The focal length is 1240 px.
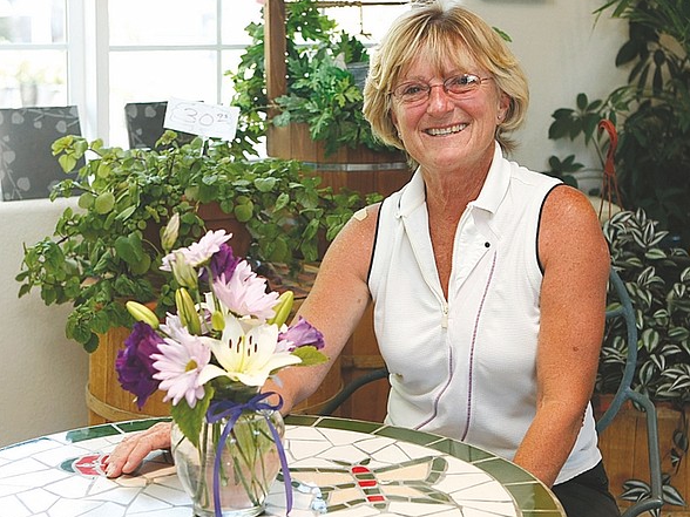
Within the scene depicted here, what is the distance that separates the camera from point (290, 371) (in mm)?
2162

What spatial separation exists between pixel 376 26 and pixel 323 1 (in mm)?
340

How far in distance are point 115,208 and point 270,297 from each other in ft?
4.36

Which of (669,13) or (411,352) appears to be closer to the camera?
(411,352)

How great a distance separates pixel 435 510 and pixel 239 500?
0.26m

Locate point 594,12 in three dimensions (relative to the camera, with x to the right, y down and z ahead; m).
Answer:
(0.75, -0.74, 3.74)

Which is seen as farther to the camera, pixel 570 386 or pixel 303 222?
pixel 303 222

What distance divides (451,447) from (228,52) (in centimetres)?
214

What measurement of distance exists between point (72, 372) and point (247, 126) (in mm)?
823

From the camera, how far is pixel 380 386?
321 cm

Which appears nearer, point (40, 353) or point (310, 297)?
point (310, 297)

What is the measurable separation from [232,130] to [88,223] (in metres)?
0.58

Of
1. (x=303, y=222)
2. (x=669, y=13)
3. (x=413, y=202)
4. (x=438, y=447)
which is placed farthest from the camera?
(x=669, y=13)

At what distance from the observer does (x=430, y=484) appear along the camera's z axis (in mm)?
1720

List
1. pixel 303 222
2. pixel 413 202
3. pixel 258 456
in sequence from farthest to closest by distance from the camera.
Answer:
pixel 303 222
pixel 413 202
pixel 258 456

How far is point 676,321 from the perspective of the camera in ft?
9.97

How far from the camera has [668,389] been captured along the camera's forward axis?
9.48ft

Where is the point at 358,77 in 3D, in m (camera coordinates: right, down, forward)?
(0.04, -0.49, 3.36)

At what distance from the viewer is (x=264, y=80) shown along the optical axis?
3.48 metres

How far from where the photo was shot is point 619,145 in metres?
3.90

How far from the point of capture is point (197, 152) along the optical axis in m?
2.91

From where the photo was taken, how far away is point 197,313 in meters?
1.55

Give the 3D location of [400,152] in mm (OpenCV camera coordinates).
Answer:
(150, -284, 3335)
